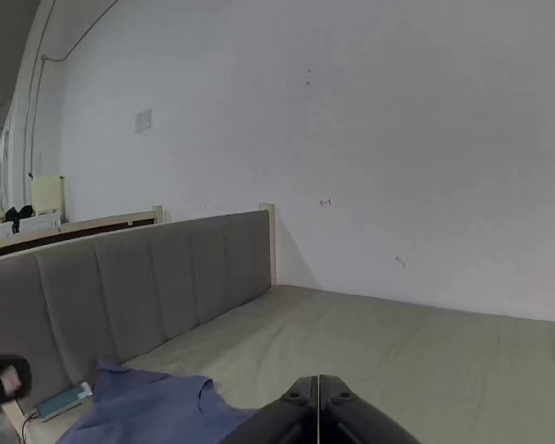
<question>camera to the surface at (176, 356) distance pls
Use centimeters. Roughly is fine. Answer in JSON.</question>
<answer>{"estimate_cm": 69}</answer>
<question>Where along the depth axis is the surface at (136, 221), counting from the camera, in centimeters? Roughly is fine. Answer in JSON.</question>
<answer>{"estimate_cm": 159}</answer>
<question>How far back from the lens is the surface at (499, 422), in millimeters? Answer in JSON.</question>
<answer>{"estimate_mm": 333}</answer>
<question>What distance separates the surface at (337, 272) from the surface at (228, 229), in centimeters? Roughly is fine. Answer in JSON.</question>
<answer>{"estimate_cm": 50}</answer>
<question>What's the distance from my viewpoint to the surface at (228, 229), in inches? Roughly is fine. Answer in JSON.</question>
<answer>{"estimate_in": 41}</answer>
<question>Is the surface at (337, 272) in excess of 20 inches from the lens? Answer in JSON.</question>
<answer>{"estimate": true}</answer>
